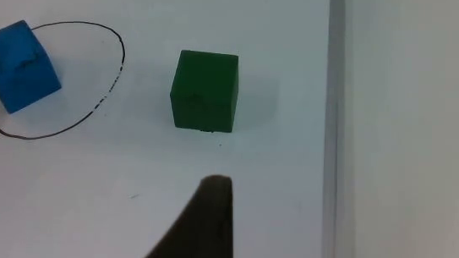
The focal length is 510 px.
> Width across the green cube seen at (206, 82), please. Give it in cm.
roughly 5.3 cm
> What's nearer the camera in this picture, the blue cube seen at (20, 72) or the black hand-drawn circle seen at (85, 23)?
the blue cube
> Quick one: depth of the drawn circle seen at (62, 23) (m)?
roughly 0.530 m
